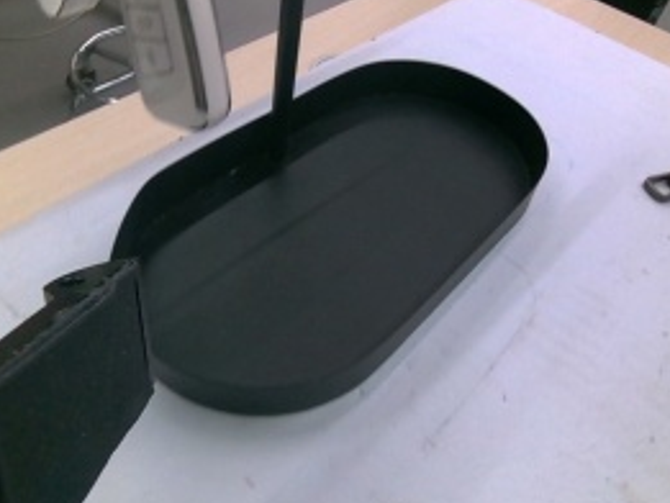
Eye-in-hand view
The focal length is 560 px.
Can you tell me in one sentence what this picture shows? An empty black tray with rounded ends sits on a white surface, with dark gripper parts reaching in from the left and top.
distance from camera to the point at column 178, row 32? 18.2 centimeters.
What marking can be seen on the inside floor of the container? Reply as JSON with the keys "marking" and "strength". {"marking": "straight line running lengthwise", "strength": "faint"}
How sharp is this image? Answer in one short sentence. It is a bit soft and grainy, with little fine detail.
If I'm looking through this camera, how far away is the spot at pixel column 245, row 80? 44.9 centimeters.
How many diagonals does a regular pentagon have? Five diagonals
